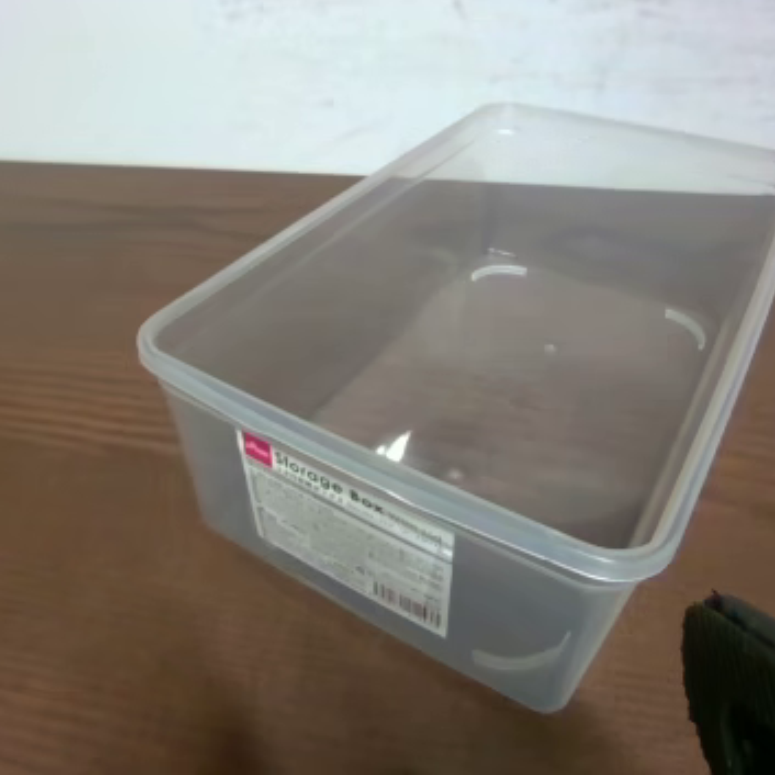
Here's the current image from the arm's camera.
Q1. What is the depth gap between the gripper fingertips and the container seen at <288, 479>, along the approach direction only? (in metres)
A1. Around 0.121 meters.

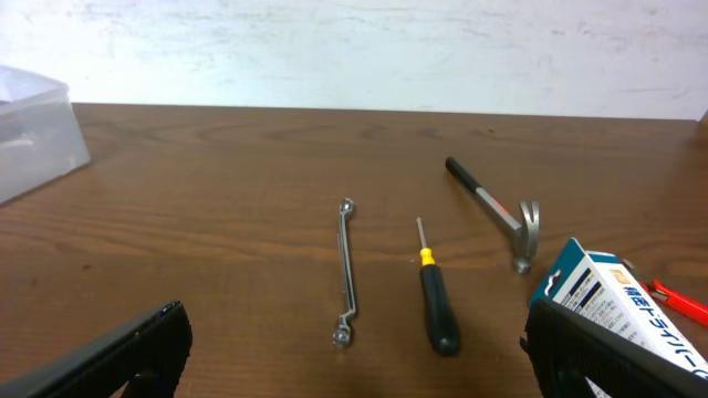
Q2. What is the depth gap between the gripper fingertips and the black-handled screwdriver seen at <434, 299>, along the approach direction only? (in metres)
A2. Around 0.145 meters.

